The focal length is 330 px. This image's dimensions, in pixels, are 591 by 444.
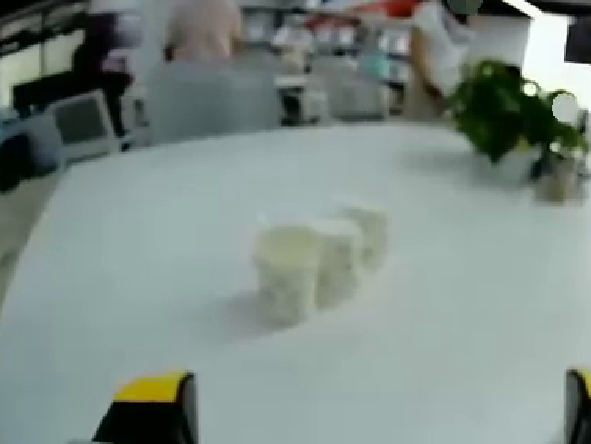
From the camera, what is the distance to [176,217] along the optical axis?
21.86 inches

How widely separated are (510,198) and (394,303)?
0.477 m

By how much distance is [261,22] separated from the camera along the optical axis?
4.461 m

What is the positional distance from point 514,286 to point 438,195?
0.986ft

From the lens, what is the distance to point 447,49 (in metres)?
1.289

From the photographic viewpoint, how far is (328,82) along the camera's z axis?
2491mm

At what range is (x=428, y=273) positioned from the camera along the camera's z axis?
0.408m

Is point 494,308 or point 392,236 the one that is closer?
point 494,308

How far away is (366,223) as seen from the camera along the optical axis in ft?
1.278

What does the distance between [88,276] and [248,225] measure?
0.265 m

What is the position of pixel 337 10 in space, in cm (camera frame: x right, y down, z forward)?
(50.0, -349.4, 471.9)

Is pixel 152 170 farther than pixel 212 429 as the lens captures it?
Yes

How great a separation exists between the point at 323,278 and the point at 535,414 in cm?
25.4

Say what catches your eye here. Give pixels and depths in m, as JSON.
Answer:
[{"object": "potted green plant", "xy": [511, 118], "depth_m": 0.604}, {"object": "white table", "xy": [464, 366], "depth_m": 0.271}]

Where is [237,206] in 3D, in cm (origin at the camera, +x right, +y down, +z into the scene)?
(-10.3, -2.8, 58.7)

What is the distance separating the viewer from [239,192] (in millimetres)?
644

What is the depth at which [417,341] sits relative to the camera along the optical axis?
30.8 cm

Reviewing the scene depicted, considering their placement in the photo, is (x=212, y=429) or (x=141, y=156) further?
(x=141, y=156)
